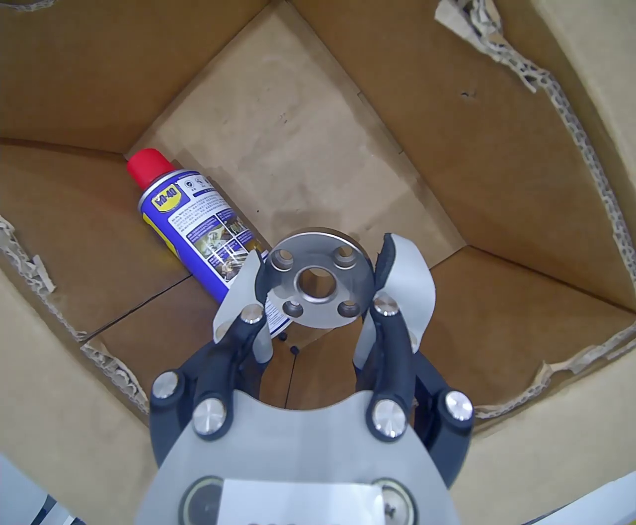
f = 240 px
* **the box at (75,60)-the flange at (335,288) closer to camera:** The flange.
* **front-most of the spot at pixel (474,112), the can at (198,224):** The spot at pixel (474,112).
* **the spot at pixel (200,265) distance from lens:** 19.1 cm.
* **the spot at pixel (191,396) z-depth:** 7.2 cm.
